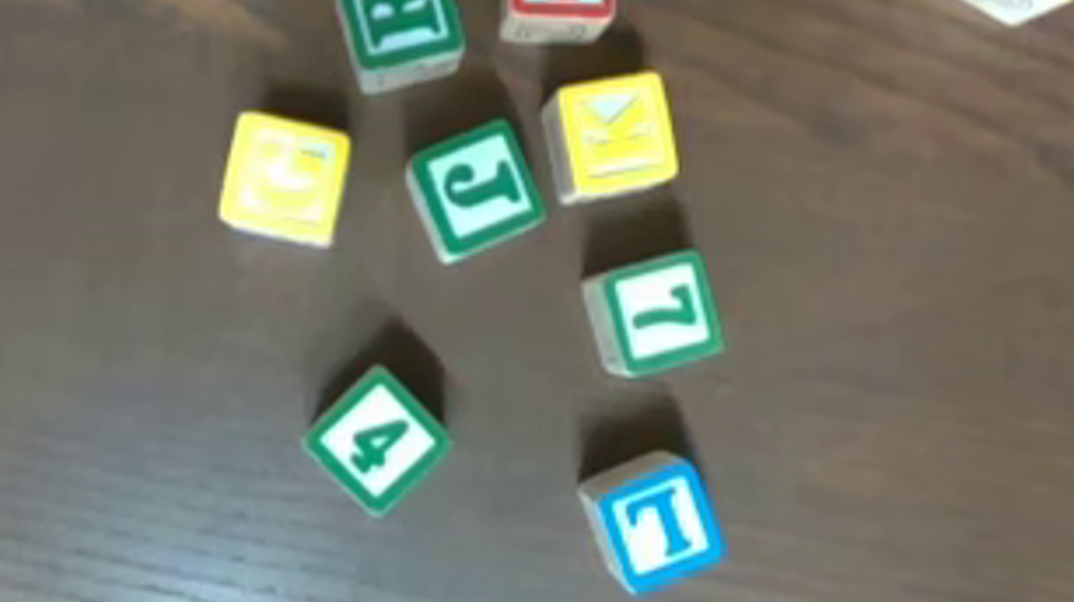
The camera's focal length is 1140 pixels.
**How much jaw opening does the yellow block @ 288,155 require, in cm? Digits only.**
3.1

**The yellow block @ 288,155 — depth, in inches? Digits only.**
12.0

